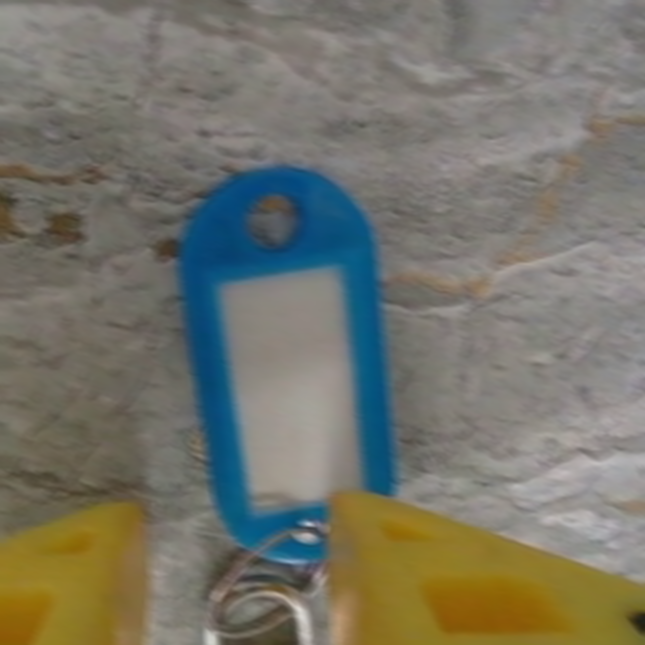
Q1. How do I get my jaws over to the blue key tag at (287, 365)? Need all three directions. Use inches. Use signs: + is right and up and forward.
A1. 0.2, 0.7, 0.4

